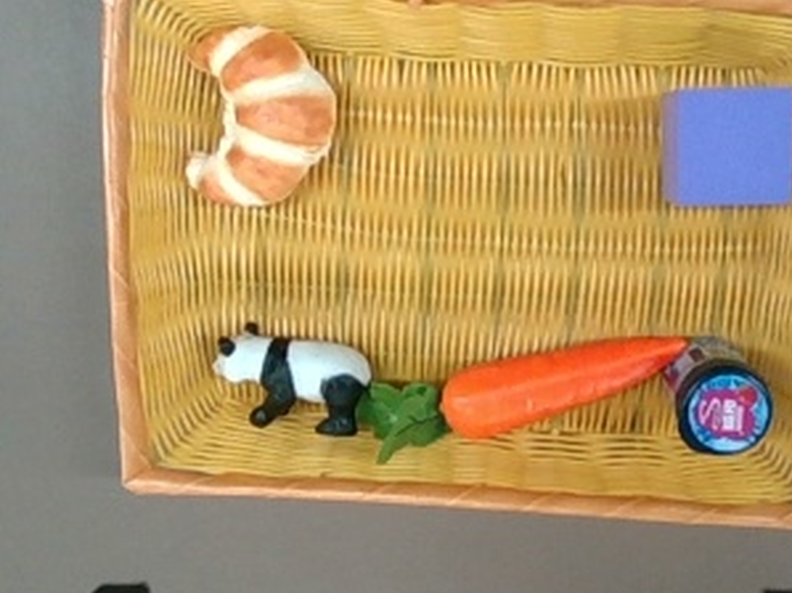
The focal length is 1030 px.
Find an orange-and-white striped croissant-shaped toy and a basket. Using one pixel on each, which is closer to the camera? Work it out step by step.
Orange-and-white striped croissant-shaped toy: pixel (279, 104), depth ≈ 54.5 cm
Basket: pixel (486, 218), depth ≈ 60.0 cm
Comparison: 54.5 < 60.0
Closer: orange-and-white striped croissant-shaped toy
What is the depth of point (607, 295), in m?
0.603
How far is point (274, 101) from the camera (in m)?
0.545
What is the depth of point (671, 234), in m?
0.597
